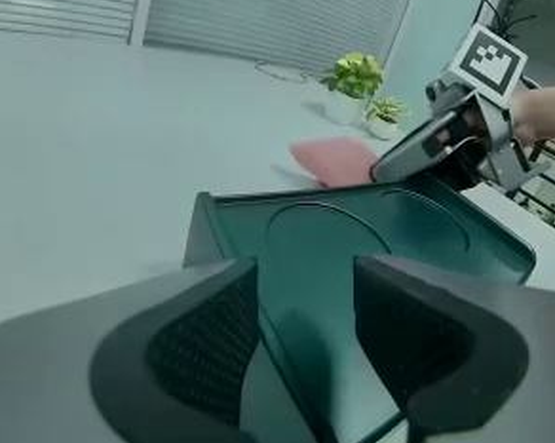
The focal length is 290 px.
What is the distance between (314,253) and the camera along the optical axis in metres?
0.155

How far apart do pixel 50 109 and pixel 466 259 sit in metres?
0.479

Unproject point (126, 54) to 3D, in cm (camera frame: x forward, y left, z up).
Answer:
(54.8, 36.3, 36.0)

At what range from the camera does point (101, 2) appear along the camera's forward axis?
51.5cm

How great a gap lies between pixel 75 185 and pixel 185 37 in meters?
0.665

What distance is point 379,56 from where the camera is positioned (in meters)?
1.098

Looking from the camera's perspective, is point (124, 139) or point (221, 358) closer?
point (221, 358)

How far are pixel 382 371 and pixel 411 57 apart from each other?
1.705 metres

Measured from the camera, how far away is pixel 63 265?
186 millimetres

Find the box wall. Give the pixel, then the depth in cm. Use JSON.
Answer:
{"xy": [396, 244], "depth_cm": 16.7}

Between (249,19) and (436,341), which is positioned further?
(249,19)

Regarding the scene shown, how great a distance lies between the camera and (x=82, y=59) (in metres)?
0.453

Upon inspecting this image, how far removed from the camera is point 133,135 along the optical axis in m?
0.326

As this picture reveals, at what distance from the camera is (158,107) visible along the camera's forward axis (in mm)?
399

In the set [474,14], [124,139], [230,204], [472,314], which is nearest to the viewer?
[472,314]

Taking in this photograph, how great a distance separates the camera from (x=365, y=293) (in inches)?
4.03

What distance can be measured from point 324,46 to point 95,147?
3.089 ft

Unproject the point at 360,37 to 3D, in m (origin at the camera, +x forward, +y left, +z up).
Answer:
(0.969, -0.341, 0.735)
